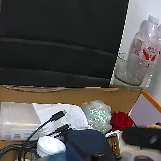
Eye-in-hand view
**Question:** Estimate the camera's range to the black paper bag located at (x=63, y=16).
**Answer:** 37.3 cm

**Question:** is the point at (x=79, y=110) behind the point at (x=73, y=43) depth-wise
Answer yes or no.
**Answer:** no

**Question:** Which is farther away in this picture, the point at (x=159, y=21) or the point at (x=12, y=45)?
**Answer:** the point at (x=159, y=21)

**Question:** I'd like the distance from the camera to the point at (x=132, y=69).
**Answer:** 54.3 cm

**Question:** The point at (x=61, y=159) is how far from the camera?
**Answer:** 21.8 cm

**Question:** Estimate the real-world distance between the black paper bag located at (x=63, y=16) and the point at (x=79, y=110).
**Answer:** 18.1 cm

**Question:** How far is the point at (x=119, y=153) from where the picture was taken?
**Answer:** 27.5 cm

